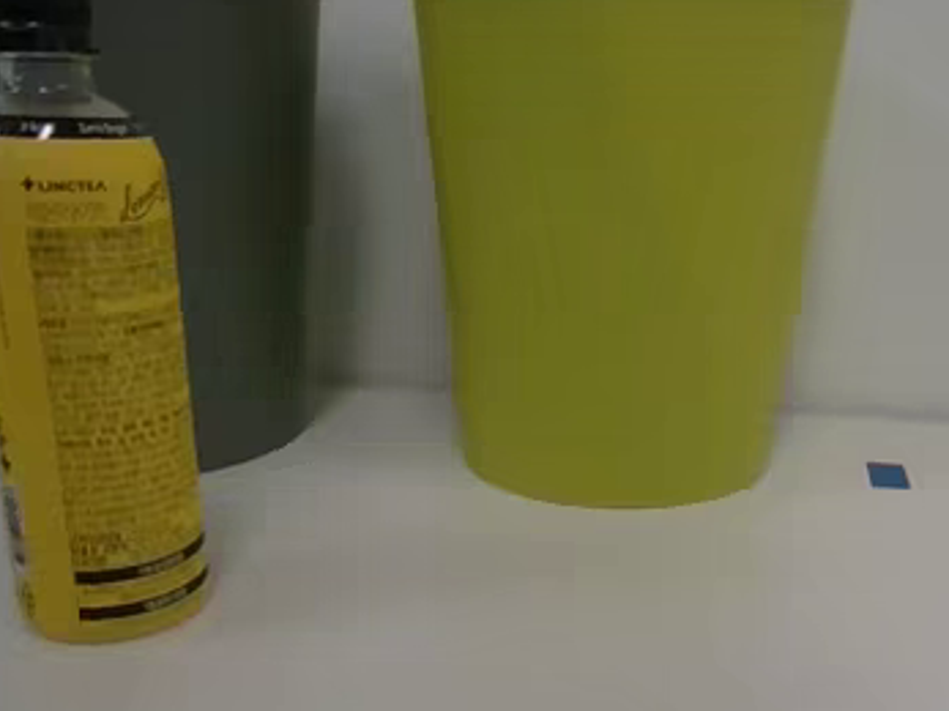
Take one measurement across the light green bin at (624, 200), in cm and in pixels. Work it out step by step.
True size ~ 16.4 cm
Opposite edges: (441, 228), (805, 228)
Apparent size = 805 - 441 = 364 px
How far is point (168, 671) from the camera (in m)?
0.351
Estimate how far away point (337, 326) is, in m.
0.667
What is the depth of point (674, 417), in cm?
47.8
